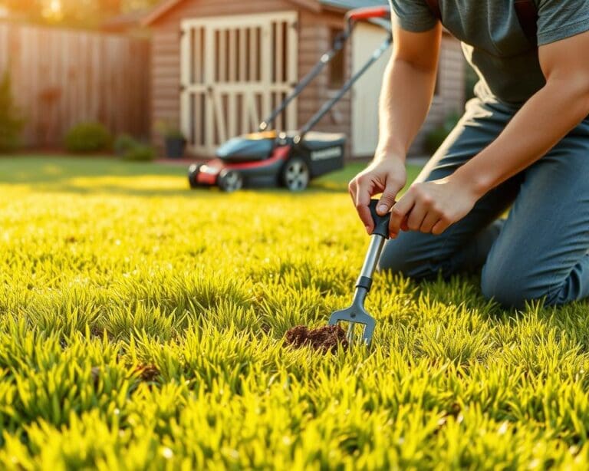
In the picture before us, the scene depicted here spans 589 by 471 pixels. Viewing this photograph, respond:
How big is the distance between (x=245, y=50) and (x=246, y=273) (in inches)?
356

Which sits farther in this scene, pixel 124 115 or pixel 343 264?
pixel 124 115

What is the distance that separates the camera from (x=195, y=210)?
461 cm

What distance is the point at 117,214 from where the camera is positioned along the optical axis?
14.1ft

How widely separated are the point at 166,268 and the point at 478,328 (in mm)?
1026

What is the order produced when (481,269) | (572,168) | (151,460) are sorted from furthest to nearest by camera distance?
1. (481,269)
2. (572,168)
3. (151,460)

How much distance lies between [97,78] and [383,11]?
8929mm

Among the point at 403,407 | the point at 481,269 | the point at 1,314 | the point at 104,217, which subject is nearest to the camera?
the point at 403,407

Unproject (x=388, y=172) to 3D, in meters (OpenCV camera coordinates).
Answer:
(0.26, -0.18, 2.25)

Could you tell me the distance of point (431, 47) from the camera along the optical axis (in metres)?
2.65

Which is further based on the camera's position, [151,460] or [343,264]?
[343,264]

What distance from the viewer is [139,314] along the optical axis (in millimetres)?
2062

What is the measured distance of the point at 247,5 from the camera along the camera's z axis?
11094mm

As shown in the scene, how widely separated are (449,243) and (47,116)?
11.4m

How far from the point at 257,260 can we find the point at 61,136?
11208 millimetres

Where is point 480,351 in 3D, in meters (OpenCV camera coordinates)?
(0.45, 0.28, 1.96)

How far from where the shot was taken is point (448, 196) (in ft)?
6.72

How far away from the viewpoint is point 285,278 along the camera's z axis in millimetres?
2609

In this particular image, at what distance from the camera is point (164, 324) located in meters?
2.04

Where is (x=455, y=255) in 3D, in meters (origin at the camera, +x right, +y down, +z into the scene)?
(0.58, 0.07, 2.90)

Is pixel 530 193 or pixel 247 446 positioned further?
pixel 530 193

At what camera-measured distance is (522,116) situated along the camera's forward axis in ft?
6.97

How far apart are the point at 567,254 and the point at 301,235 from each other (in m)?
1.43
